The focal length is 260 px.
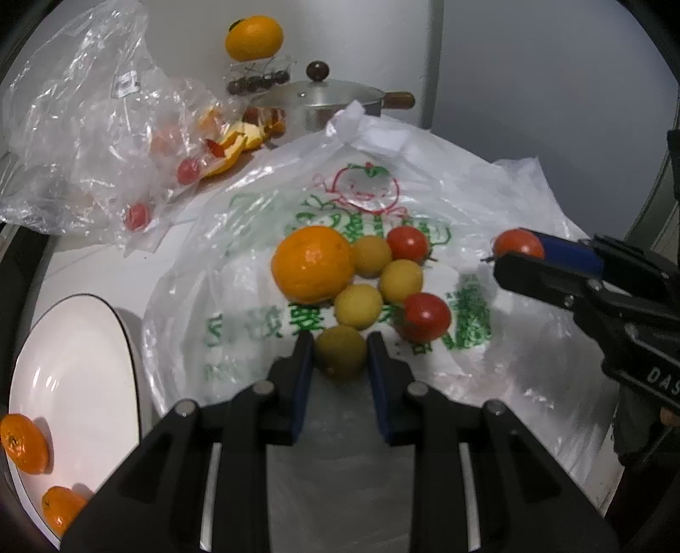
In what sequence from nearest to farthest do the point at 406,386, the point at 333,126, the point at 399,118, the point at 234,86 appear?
the point at 406,386, the point at 333,126, the point at 234,86, the point at 399,118

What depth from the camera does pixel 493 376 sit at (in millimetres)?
114

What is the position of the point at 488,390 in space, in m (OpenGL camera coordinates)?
(0.078, -0.060, -0.108)

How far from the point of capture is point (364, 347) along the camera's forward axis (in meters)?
0.114

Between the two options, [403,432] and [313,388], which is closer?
[403,432]

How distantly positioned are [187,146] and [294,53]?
399 mm

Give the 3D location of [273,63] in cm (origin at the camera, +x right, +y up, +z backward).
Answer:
(-10.8, 35.1, -31.8)

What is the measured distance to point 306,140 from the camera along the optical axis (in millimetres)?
157

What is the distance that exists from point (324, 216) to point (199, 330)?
0.123m

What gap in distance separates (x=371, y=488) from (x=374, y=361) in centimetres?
6.1

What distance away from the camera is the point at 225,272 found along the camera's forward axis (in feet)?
0.508

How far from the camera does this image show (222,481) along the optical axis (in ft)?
0.136

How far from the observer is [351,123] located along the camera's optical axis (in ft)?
0.498

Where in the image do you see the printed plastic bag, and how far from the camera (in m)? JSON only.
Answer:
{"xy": [425, 179], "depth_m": 0.182}

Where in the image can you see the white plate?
(81, 374)

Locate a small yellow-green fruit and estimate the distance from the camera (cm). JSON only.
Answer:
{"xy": [341, 350], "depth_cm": 11.0}

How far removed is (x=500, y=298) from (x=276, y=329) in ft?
0.473

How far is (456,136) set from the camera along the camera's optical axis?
1.502 feet

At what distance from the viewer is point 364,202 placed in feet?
0.623

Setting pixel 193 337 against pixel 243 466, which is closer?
pixel 243 466
